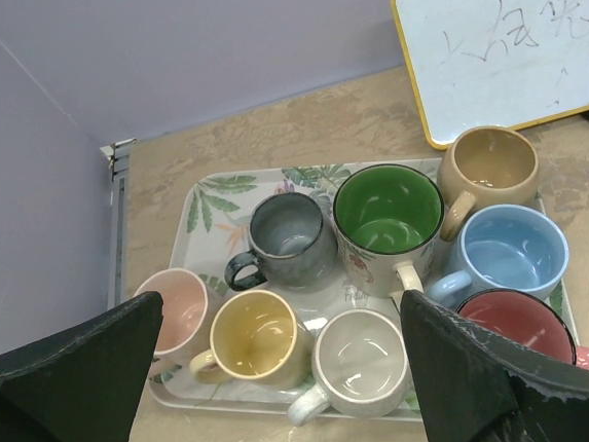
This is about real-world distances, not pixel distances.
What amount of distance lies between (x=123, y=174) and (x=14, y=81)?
0.188 meters

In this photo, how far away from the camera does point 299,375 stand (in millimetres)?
387

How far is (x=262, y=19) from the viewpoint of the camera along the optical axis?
1.817 feet

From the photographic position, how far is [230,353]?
0.384 meters

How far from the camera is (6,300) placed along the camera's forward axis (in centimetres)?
40.7

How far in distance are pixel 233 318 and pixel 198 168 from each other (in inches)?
11.61

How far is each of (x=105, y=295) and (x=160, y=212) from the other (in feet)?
0.452

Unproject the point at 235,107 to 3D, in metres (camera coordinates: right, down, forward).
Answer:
(-0.096, -0.186, 0.663)

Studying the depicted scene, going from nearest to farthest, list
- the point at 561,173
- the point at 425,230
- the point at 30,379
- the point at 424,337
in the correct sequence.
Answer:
the point at 30,379
the point at 424,337
the point at 425,230
the point at 561,173

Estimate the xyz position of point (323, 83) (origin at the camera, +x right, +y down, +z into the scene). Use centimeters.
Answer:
(4.7, -22.2, 65.4)

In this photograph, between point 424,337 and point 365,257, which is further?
point 365,257

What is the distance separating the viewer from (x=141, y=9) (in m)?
0.517

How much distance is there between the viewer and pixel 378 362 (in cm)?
39.9

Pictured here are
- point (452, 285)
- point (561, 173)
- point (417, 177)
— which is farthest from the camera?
point (561, 173)

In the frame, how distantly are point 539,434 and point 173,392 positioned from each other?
1.449ft

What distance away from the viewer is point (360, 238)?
0.464m

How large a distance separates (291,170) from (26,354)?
48.5cm

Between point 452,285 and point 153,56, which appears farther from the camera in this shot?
point 153,56

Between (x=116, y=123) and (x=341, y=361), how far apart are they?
51.7 cm

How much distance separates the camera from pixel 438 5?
499mm

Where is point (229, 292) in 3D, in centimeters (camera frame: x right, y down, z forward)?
(-7.8, 8.7, 48.4)

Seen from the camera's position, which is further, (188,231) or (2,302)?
(188,231)

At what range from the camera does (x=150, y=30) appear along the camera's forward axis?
540 mm
